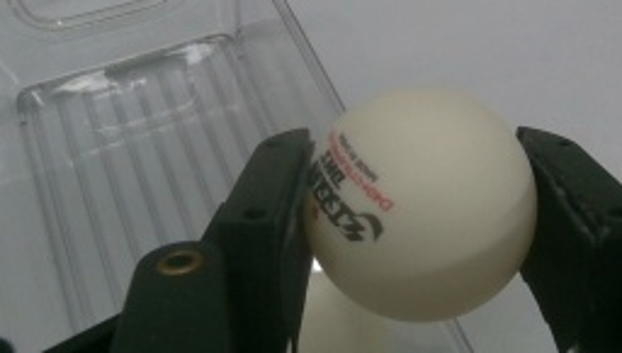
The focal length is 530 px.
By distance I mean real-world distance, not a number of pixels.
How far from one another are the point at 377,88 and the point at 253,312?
0.173 m

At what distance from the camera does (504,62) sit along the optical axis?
245mm

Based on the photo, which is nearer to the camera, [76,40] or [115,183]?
[115,183]

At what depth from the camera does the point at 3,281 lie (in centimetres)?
19.6

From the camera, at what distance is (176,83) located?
0.229m

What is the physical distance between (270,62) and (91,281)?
11.4 cm

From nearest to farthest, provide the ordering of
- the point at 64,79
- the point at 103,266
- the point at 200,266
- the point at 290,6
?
the point at 200,266 → the point at 103,266 → the point at 64,79 → the point at 290,6

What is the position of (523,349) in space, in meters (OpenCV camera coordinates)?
(0.080, 0.065, 0.196)

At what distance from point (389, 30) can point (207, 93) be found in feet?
0.299

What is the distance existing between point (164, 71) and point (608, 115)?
20.5 centimetres

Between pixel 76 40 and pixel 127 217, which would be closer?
pixel 127 217

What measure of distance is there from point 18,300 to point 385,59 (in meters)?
0.172

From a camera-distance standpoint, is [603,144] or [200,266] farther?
[603,144]

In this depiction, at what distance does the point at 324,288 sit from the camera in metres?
0.186

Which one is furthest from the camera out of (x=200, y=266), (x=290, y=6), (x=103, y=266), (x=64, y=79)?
(x=290, y=6)

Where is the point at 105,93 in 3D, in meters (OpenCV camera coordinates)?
(-0.084, -0.035, 0.225)

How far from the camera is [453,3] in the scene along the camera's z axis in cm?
25.7

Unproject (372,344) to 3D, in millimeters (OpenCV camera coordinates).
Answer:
(22, 57, 183)

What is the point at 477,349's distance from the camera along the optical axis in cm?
19.5

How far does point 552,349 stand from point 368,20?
16.4 centimetres

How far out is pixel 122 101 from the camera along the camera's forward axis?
0.224 metres

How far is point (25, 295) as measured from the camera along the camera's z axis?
19.4cm

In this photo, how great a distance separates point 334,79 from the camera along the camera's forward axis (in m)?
0.236
